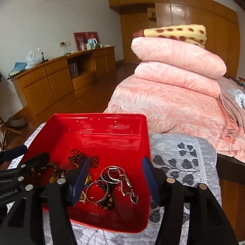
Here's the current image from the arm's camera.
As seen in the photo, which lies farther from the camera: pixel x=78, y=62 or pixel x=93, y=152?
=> Pixel x=78, y=62
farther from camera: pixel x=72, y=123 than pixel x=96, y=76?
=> No
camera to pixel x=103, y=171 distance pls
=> 221 mm
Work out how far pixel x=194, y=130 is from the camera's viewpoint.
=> 531 mm
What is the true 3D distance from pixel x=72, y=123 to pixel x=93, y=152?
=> 102 mm
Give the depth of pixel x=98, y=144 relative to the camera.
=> 282 mm
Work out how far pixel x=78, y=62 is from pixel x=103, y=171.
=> 2162 mm
